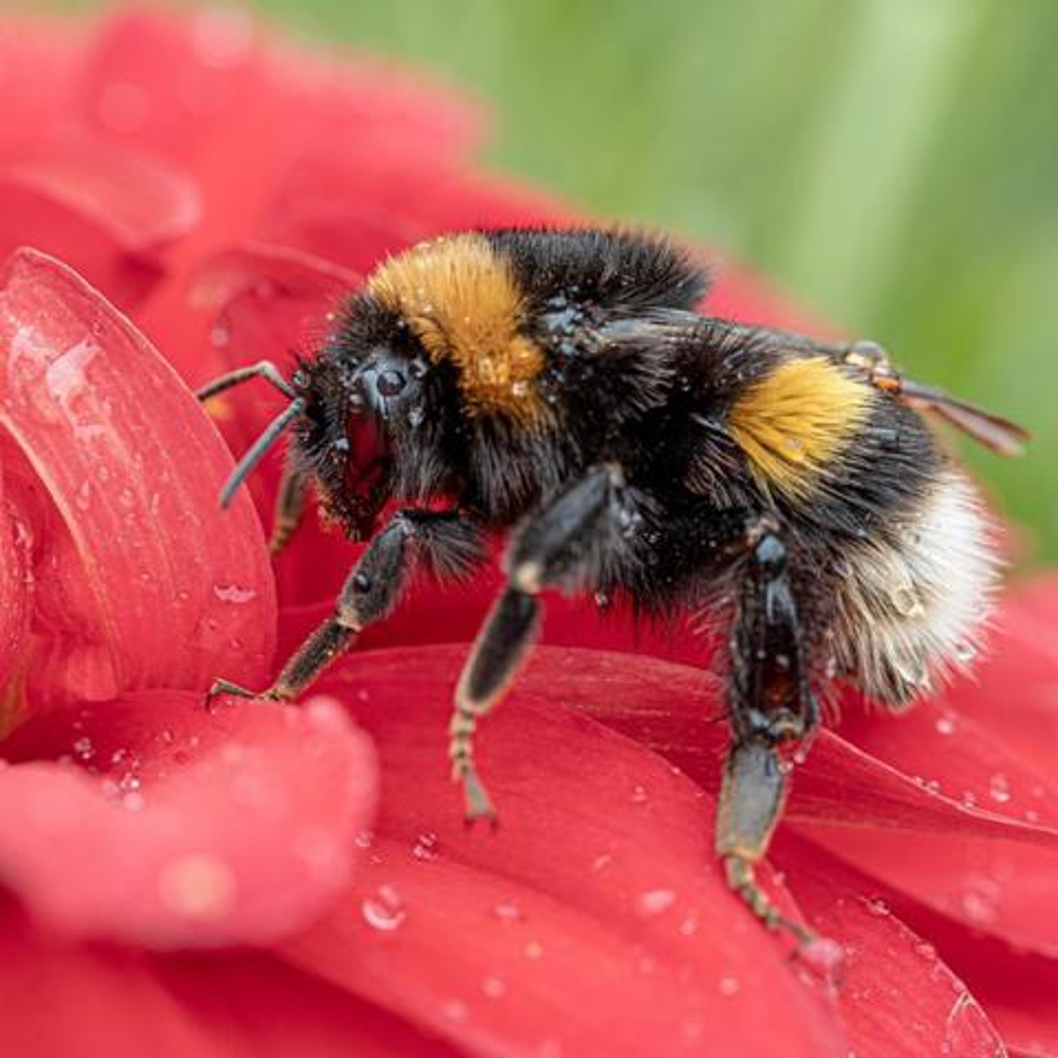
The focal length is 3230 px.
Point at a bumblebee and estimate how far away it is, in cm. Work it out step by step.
Pixel: (635, 488)
Edges: (225, 375), (986, 607)
Apparent span = √((986 − 225)² + (607 − 375)²) = 796 px
True span ≈ 1.7 cm
Depth = focal length × true span / apparent span = 3230 × 1.7 / 796 = 6.9 cm
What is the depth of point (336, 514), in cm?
7.3
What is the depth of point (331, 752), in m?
0.06
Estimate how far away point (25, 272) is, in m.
0.07
